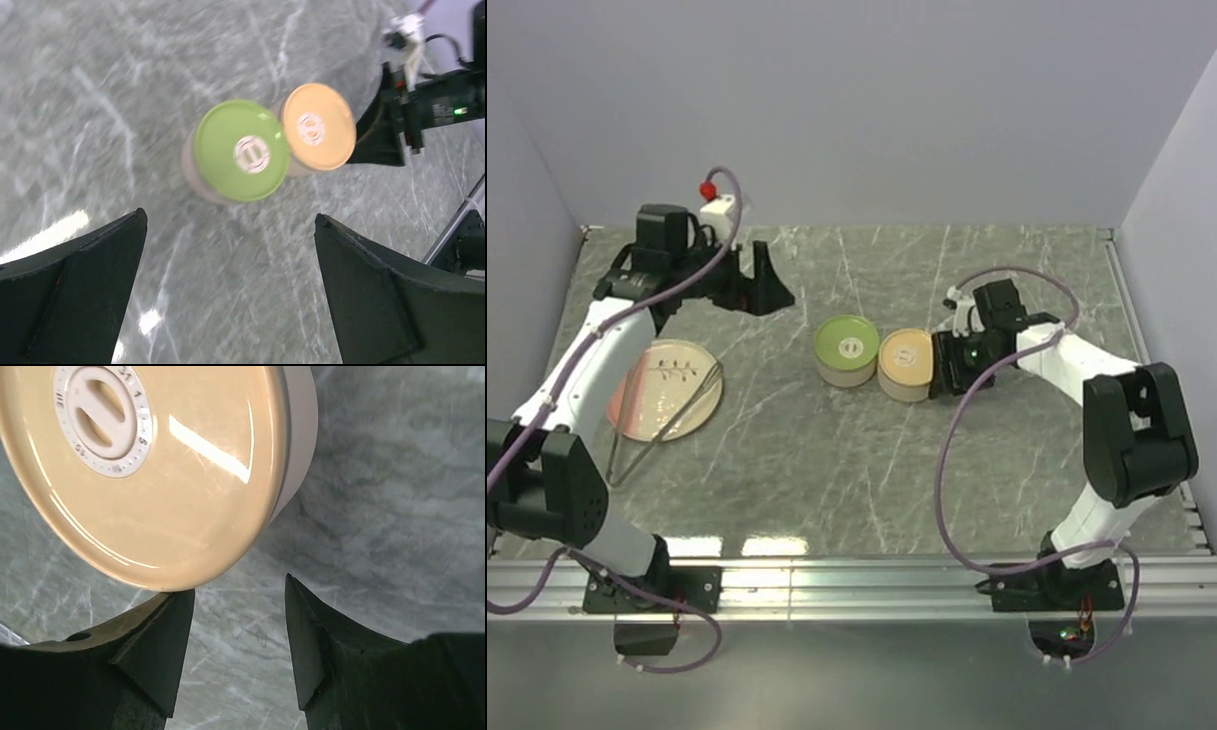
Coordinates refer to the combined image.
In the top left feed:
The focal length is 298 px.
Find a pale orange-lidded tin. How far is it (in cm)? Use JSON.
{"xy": [318, 125], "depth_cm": 37.7}
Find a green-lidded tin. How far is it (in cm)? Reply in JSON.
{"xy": [242, 150], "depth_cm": 33.3}
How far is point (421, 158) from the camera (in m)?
0.567
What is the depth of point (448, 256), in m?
0.551
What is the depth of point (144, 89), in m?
0.364
